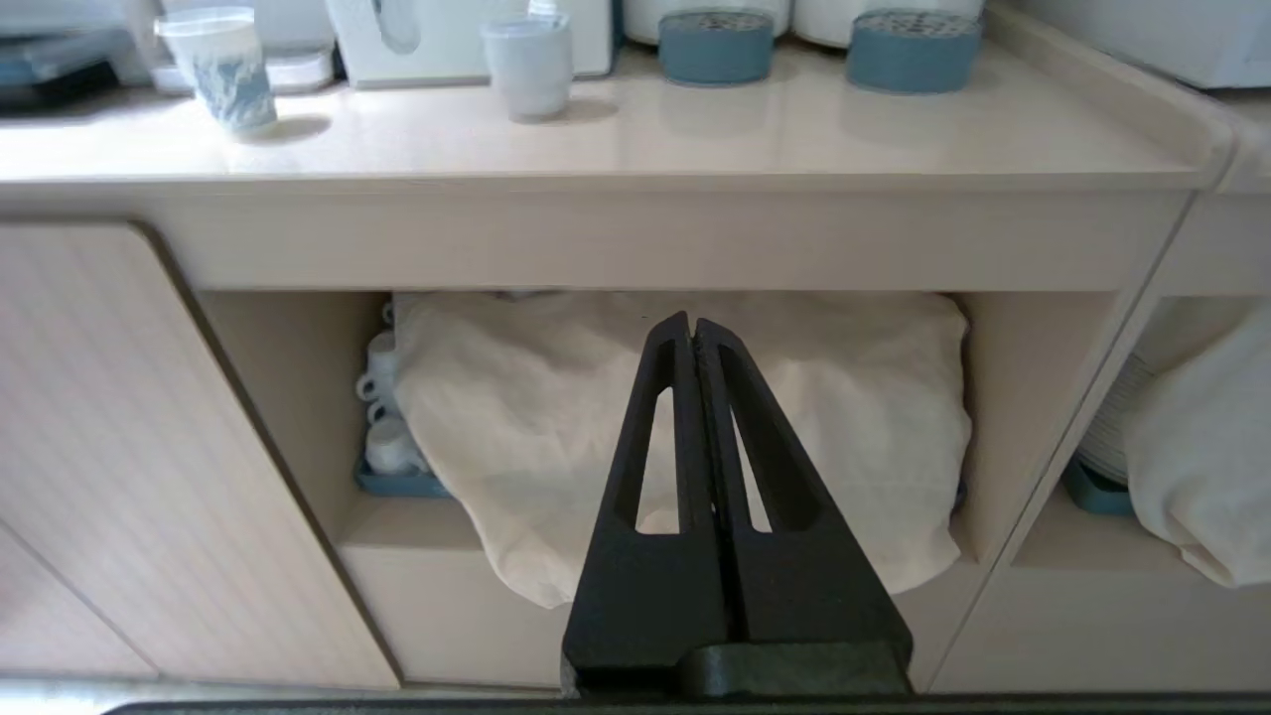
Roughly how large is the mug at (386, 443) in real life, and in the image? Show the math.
True span ≈ 7.8 cm
Opposite edges: (375, 423), (403, 473)
Span in the image = √((403 - 375)² + (473 - 423)²) = 57 px
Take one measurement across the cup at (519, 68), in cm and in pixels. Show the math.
True span ≈ 7.2 cm
Opposite edges: (491, 73), (572, 61)
Span in the image = √((572 - 491)² + (73 - 61)²) = 82 px
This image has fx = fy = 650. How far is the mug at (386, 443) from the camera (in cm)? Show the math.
Depth = focal length × true span / span in the image = 650 × 7.8 / 57 = 88.9 cm
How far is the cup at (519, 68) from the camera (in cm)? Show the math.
Depth = focal length × true span / span in the image = 650 × 7.2 / 82 = 57.1 cm
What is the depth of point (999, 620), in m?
0.827
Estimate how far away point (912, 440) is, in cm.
76.5
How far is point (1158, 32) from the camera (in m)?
0.594
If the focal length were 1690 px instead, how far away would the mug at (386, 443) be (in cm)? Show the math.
Depth = focal length × true span / span in the image = 1690 × 7.8 / 57 = 231.3 cm
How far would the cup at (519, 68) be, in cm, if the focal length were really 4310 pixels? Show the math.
Depth = focal length × true span / span in the image = 4310 × 7.2 / 82 = 378.4 cm
